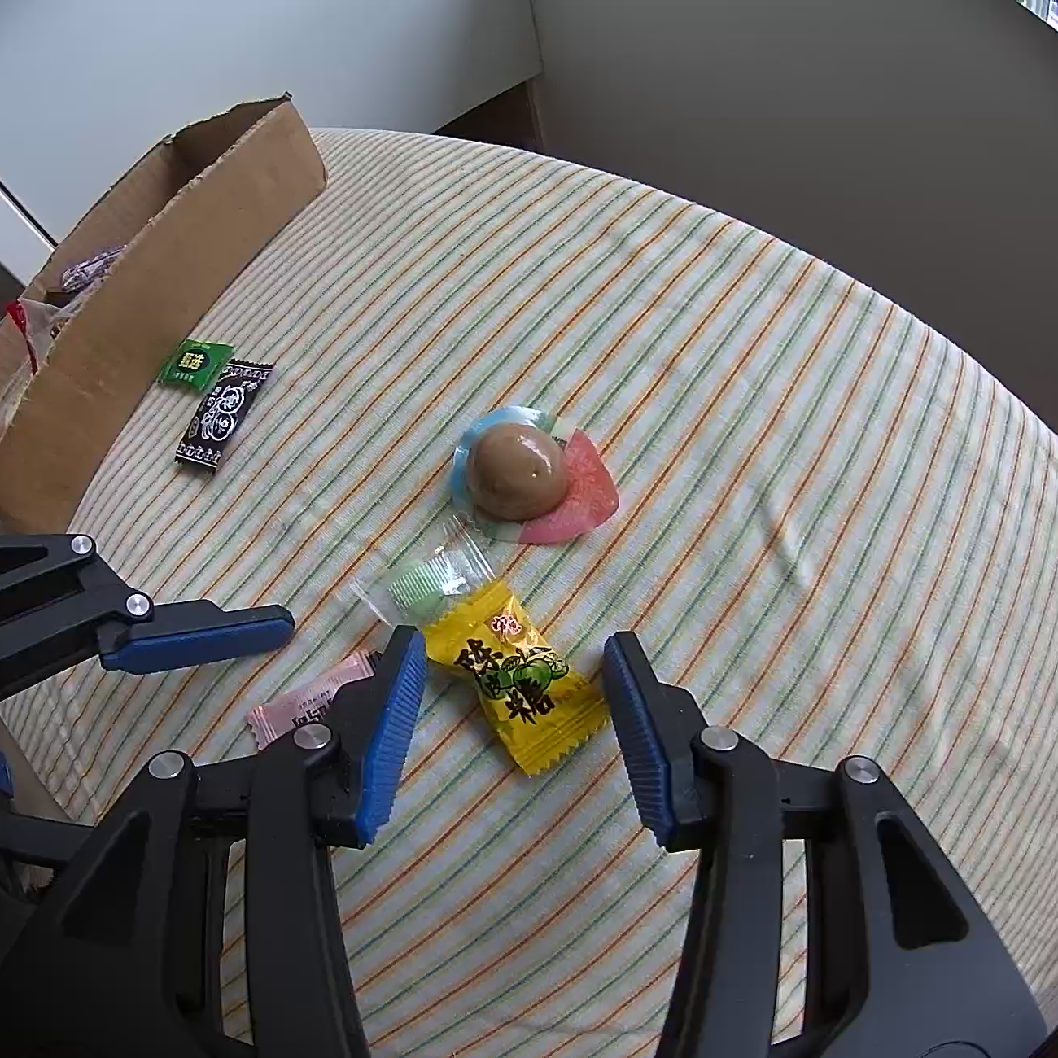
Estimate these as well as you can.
**Which direction, left or right, would you tug the brown cardboard box at [210, 196] to get it farther from the middle of the image?**
left

**Should a rope on the brown cardboard box at [210, 196] be pulled rightwards to centre it in the frame?**
yes

